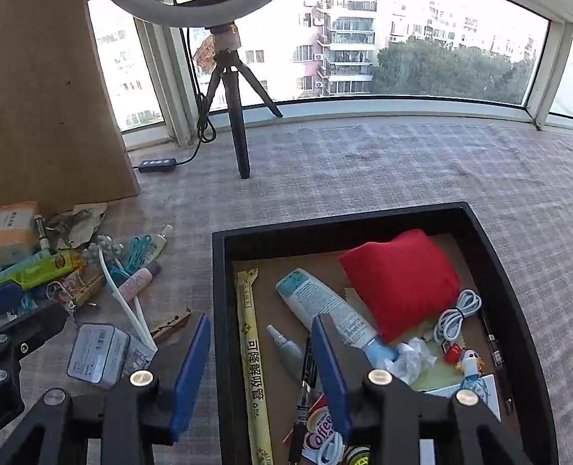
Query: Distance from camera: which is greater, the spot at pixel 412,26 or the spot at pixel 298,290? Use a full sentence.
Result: Depth comparison of the spot at pixel 412,26 and the spot at pixel 298,290: the farther is the spot at pixel 412,26.
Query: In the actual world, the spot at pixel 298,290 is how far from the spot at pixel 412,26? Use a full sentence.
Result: The Euclidean distance from the spot at pixel 298,290 to the spot at pixel 412,26 measures 51.3cm.
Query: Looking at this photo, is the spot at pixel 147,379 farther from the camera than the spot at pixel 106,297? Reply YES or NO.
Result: NO.
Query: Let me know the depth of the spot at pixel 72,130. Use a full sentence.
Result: Looking through the camera, the spot at pixel 72,130 is about 33.8cm away.
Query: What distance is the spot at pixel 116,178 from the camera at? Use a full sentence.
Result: Measured from the camera, the spot at pixel 116,178 is 40.2cm away.
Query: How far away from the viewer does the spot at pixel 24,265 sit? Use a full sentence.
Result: Measured from the camera, the spot at pixel 24,265 is 31.4cm away.
